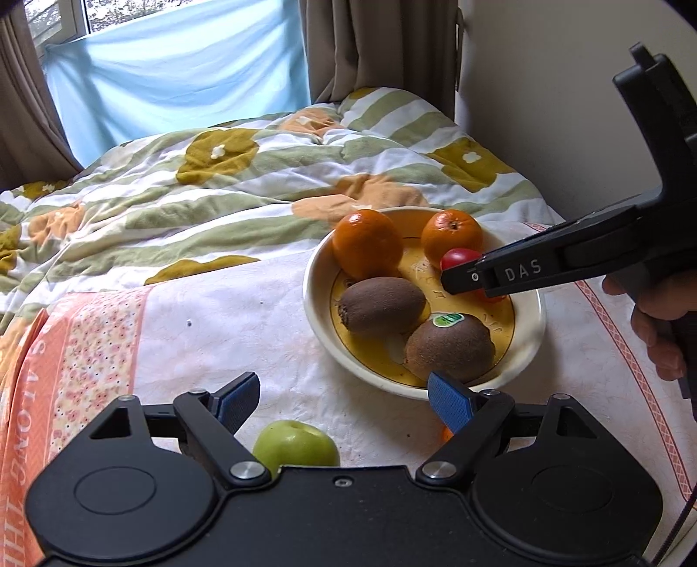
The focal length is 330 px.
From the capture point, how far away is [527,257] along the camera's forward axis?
121 millimetres

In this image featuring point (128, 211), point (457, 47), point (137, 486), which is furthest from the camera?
point (457, 47)

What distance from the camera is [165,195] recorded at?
74.7cm

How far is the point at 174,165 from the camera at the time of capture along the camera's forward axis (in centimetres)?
81.0

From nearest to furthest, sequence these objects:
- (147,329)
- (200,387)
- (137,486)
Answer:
1. (137,486)
2. (200,387)
3. (147,329)

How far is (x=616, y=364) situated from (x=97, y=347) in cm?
51.3

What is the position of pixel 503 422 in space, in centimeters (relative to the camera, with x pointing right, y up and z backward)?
(4.6, -3.4, -8.0)

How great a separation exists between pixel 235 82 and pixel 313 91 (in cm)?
35.9

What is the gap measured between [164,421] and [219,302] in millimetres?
220

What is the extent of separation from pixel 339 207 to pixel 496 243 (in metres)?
0.426

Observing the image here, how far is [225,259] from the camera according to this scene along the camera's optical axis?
0.579 m

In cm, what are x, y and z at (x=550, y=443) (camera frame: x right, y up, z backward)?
(5.0, -3.4, -6.2)

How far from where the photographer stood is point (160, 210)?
0.675 m

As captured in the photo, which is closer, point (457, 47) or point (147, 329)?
point (147, 329)

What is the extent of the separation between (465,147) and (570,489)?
93.9cm

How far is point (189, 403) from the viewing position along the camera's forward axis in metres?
0.093

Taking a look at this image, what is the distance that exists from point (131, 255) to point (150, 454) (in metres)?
0.740

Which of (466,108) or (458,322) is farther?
(466,108)

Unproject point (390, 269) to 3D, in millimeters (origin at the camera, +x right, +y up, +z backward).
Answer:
(40, 28, -270)

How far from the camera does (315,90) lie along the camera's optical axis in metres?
1.085

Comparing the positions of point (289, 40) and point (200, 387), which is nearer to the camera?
point (200, 387)

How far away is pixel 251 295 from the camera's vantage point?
0.294 meters

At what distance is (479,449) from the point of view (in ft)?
0.215
